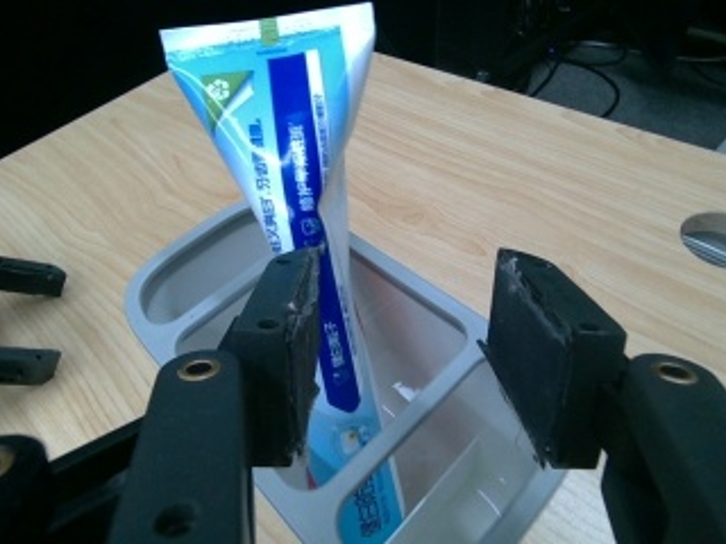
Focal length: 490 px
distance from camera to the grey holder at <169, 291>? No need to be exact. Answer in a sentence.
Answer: It's 19 centimetres away.
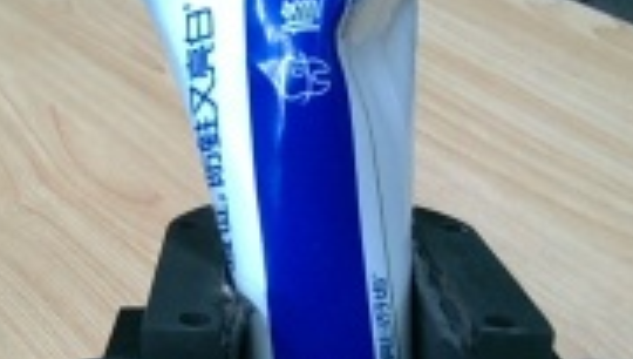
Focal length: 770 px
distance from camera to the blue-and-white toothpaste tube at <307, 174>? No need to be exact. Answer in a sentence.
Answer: It's 8 centimetres away.
